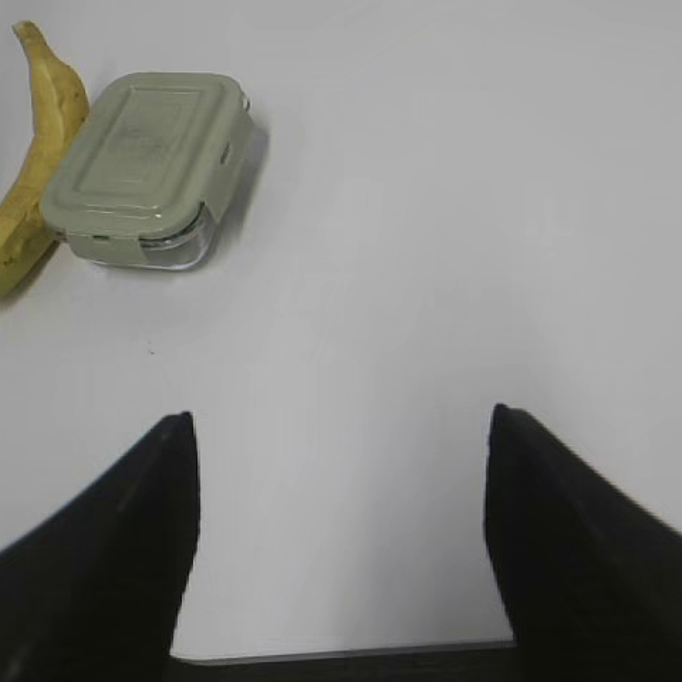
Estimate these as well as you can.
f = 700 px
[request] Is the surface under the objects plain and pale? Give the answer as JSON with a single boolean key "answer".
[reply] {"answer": true}
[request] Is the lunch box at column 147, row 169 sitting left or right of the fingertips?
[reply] Left.
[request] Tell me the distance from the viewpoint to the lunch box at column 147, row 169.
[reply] 41.6 centimeters.
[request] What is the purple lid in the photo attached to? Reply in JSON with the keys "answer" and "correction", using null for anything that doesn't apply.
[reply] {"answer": "a clear container", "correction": "the lid is a muted green, not purple"}
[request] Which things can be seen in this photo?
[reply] A banana, a lidded food container and two dark gripper fingers are in view over a pale surface.
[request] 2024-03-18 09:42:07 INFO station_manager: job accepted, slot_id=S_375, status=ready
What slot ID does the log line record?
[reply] S_375
